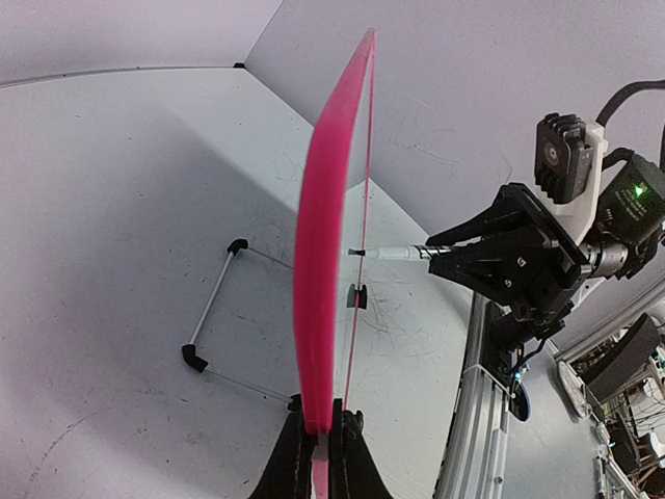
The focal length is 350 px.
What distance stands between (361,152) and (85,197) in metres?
0.58

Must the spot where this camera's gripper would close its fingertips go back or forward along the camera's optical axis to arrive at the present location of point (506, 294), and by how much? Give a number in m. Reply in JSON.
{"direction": "forward", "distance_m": 0.142}

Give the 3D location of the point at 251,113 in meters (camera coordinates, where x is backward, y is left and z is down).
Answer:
(-0.621, 0.133, -0.240)

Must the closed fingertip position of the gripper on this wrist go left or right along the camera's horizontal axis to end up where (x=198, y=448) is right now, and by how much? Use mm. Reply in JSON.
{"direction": "left", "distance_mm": 95}

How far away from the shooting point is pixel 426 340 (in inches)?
18.81

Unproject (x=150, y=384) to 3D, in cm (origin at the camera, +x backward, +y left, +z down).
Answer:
(-23.7, 13.4, 10.9)

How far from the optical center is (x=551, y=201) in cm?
20.5

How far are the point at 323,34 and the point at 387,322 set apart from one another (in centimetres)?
61.9

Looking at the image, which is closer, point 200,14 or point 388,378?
point 388,378

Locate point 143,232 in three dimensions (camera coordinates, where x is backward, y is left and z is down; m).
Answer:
(-0.324, 0.180, -0.011)

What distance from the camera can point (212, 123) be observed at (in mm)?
525

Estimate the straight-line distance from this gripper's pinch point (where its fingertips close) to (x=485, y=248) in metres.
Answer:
0.17

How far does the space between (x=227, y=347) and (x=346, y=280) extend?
204 millimetres

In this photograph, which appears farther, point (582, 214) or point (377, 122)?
point (377, 122)

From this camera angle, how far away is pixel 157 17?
18.81 inches

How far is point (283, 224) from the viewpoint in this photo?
463mm

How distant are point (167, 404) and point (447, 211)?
650 millimetres

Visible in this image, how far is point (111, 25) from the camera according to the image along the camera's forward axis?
418 millimetres

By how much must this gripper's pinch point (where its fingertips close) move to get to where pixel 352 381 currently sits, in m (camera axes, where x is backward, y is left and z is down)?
(-0.262, -0.031, 0.094)

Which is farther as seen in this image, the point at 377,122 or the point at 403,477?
the point at 377,122

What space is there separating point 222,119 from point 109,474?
527mm

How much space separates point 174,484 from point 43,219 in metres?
0.26

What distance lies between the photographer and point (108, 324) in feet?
0.81

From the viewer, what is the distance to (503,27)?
0.54 meters

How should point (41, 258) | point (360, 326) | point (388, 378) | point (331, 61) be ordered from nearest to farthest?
point (41, 258), point (388, 378), point (360, 326), point (331, 61)

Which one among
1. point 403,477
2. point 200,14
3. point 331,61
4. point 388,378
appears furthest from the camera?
point 331,61

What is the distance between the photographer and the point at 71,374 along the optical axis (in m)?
0.20
